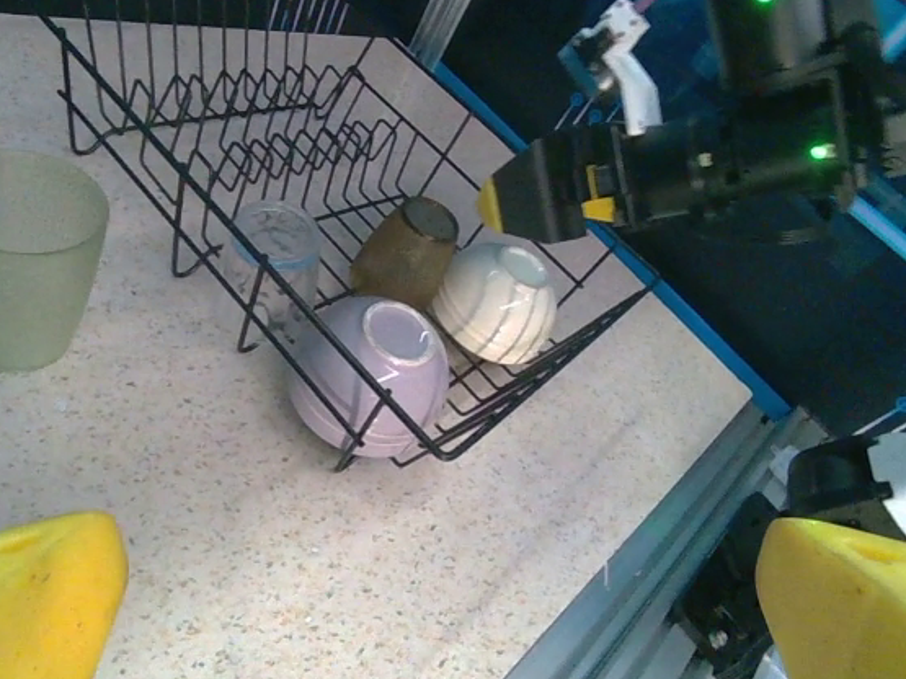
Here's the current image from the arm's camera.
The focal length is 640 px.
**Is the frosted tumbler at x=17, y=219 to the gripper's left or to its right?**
left

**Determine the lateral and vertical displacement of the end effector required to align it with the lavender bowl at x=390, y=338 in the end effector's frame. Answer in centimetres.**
3.1 centimetres to the left and 12.4 centimetres down

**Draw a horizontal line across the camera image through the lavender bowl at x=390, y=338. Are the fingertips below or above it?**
below

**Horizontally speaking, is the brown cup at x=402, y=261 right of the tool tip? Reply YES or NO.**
NO

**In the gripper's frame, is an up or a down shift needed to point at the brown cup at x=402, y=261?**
down

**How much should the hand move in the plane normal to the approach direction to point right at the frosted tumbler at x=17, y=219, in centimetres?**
22.4 centimetres to the left and 3.3 centimetres down

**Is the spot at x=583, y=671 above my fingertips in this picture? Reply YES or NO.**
NO

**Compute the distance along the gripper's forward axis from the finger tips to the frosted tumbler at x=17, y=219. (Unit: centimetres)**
roughly 24.9 centimetres

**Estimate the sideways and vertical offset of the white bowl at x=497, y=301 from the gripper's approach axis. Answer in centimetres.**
4.6 centimetres to the right and 14.8 centimetres down

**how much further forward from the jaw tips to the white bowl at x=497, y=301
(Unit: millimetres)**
roughly 395 millimetres

